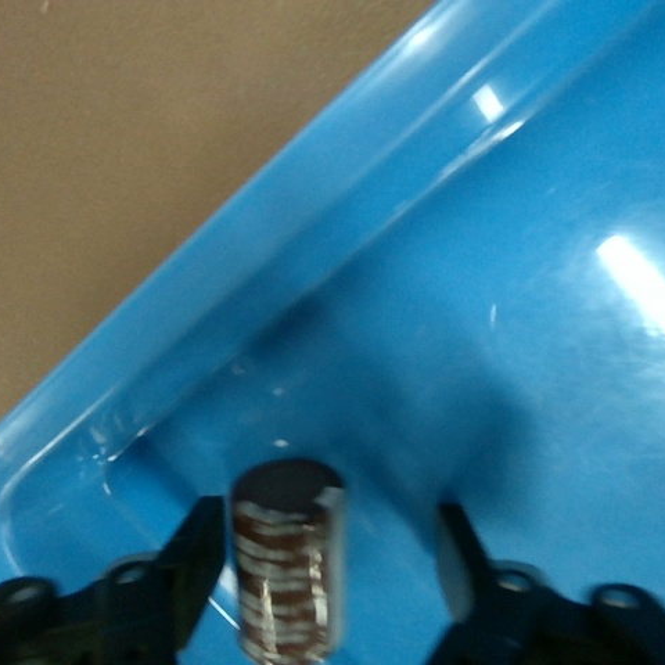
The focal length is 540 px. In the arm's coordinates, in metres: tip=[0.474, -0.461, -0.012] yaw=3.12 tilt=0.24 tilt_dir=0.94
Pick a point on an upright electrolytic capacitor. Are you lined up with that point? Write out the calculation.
Upright electrolytic capacitor: at (288, 577)
Spot straight below the gripper: (329, 541)
Gap right in the image ~ -0.002 m
Gap up in the image ~ 0.016 m, ignoring height (the point only appears below the landing spot because of the viewpoint)
Image right, in the arm's axes = (cos(yaw), sin(yaw)) = (cos(3.12), sin(3.12)) = (-1.000, 0.022)
Image up, in the arm's axes = (-sin(yaw), cos(yaw)) = (-0.022, -1.000)
Move = gap right * image right + gap up * image up = -0.002 * (-1.000, 0.022) + 0.016 * (-0.022, -1.000) = (0.002, -0.016) m
New position = tip + move = (0.474, -0.461) + (0.002, -0.016) = (0.476, -0.477) m
Distance to move = sqrt(0.002**2 + (-0.016)**2) = 0.016 m
Lined up (within 0.02 m)? 0.016 < 0.02, so yes
